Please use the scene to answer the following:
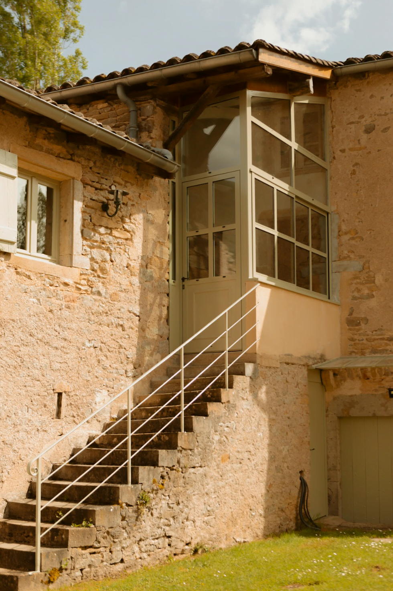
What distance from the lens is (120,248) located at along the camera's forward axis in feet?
26.3

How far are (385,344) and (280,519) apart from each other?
2913mm

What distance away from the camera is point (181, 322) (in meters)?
8.97

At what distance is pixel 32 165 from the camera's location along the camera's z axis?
282 inches

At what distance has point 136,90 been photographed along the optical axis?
29.4 feet

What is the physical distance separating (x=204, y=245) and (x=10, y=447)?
3800 mm

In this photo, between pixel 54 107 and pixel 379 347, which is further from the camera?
pixel 379 347

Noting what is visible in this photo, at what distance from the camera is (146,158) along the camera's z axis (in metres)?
7.91

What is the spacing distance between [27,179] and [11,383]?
2.20 m

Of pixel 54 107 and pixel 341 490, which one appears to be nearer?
pixel 54 107

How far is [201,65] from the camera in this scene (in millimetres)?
8227

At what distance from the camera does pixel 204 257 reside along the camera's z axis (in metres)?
8.99

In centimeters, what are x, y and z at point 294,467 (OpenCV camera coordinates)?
(123, 217, 868)

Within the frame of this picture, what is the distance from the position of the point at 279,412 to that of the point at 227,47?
443 centimetres

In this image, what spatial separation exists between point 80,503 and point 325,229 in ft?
18.6

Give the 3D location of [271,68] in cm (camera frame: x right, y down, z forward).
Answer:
(93, -282, 855)

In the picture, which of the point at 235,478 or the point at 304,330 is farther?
the point at 304,330

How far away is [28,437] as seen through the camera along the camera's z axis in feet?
21.7

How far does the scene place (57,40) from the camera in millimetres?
17391

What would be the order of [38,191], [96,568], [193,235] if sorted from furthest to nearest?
1. [193,235]
2. [38,191]
3. [96,568]

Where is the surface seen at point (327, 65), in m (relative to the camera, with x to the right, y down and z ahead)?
(1.85, -3.23, 9.67)

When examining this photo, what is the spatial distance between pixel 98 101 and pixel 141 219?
84.7 inches

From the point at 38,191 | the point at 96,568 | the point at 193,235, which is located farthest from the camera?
the point at 193,235
